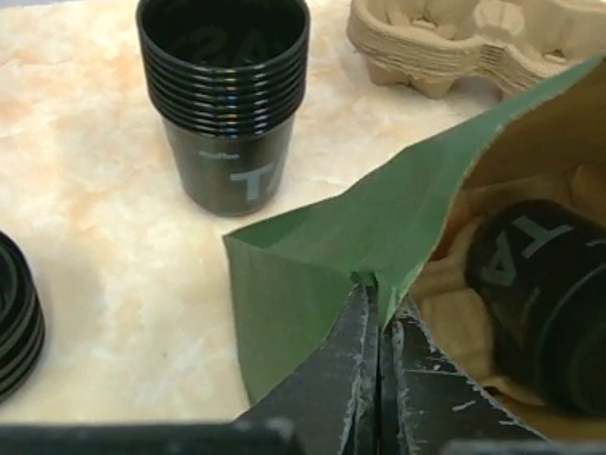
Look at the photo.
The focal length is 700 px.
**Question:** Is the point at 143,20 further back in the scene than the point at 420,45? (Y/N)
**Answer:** N

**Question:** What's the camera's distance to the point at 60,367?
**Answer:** About 15.6in

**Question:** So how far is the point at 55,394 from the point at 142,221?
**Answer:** About 4.8in

